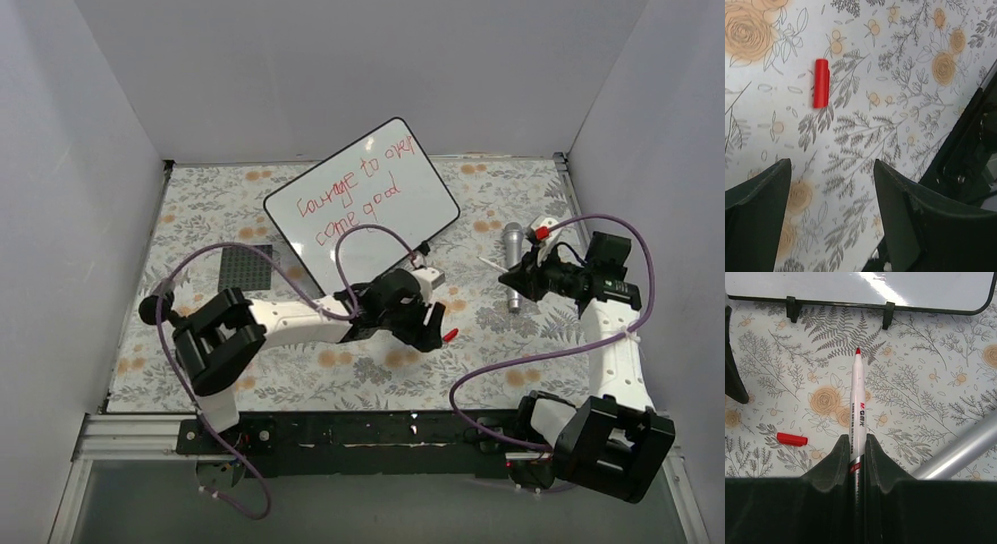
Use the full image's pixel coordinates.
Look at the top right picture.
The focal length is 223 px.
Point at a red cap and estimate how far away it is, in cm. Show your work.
Pixel: (820, 83)
Endpoints: (820, 108), (822, 59)
Apparent size = sqrt((822 - 820)^2 + (108 - 59)^2) = 49 px
True size ≈ 4.1 cm
Distance = focal length * true size / apparent size = 223 * 4.1 / 49 = 18.7 cm
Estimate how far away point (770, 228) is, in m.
0.10
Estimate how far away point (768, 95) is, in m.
0.18
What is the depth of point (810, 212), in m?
0.21
